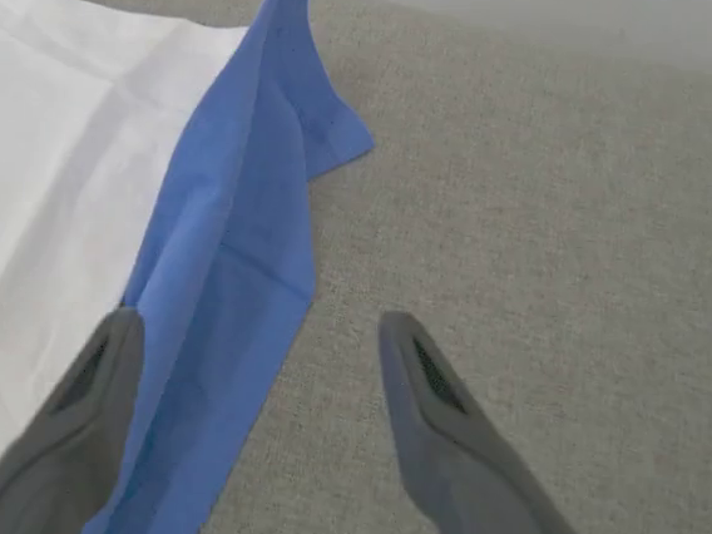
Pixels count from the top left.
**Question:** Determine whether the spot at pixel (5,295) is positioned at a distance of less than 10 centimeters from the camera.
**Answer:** no

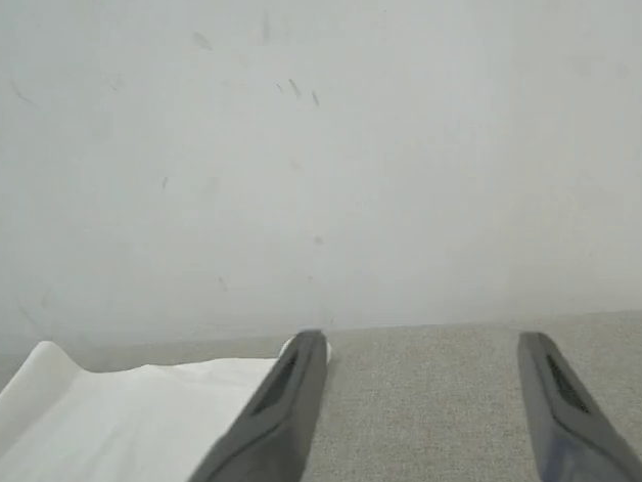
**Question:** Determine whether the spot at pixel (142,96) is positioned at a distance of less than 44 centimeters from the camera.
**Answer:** no

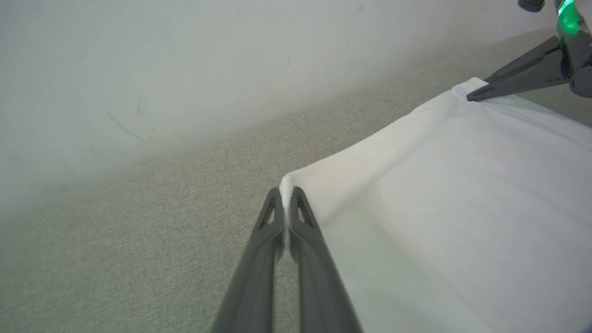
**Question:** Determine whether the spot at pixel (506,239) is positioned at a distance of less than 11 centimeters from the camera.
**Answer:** no

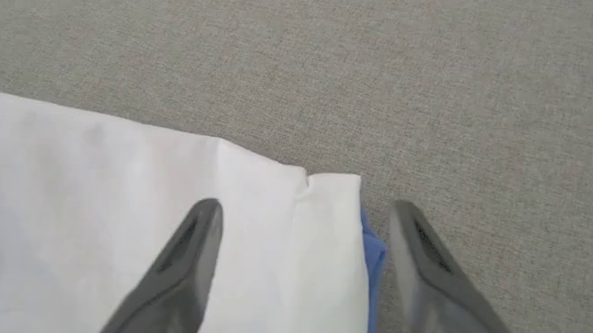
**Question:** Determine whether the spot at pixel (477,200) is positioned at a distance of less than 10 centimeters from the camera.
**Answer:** no

